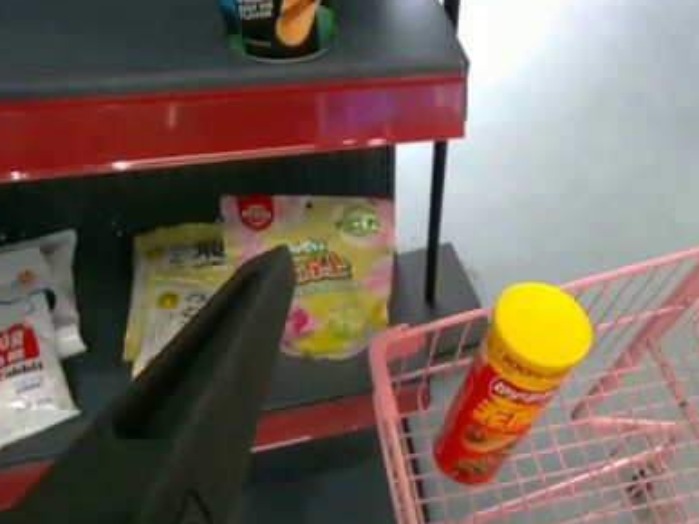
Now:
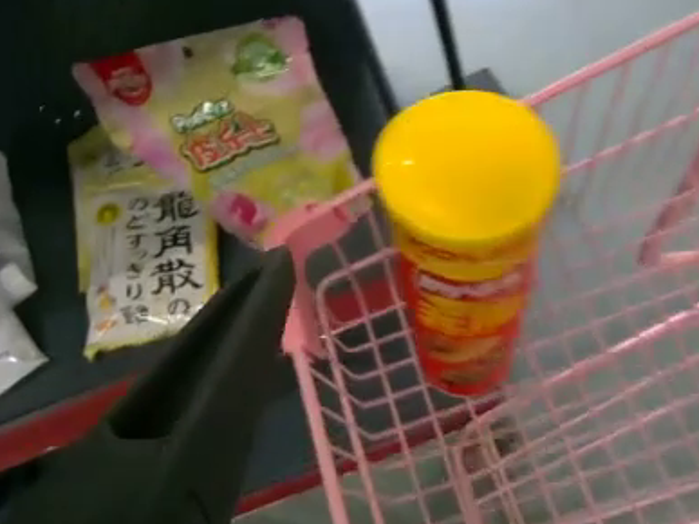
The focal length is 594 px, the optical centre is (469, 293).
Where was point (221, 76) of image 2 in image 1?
[326, 226]
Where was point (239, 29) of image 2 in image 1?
[348, 199]
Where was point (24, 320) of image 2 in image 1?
[66, 375]
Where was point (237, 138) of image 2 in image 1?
[319, 268]
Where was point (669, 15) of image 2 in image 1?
[596, 231]
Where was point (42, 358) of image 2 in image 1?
[76, 410]
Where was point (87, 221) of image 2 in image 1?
[147, 302]
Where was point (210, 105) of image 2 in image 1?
[310, 242]
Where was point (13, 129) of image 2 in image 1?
[95, 216]
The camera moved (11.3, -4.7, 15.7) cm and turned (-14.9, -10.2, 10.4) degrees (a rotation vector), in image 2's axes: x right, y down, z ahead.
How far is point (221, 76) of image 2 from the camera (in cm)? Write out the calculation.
In image 1: (326, 226)
Lens distortion: small
Without the rotation = (326, 226) rotated by (14.9, 10.2, -10.4) degrees = (405, 85)
Shift in x = 405 - 221 = 184 px
Pixels from centre = 405 - 469 = -64 px
Depth = (focal length * move right - pixels from centre * move ahead) / shift = (594 * 11.3 - (-64) * 15.7) / 184 = (6712.2 - (-1004.8)) / 184 = 7717 / 184 = 41.9 cm
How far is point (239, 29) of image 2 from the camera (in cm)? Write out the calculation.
In image 1: (348, 199)
Lens distortion: small
Without the rotation = (348, 199) rotated by (14.9, 10.2, -10.4) degrees = (420, 51)
Shift in x = 420 - 239 = 181 px
Pixels from centre = 420 - 469 = -49 px
Depth = (focal length * move right - pixels from centre * move ahead) / shift = (594 * 11.3 - (-49) * 15.7) / 181 = (6712.2 - (-769.3)) / 181 = 7481.5 / 181 = 41.3 cm
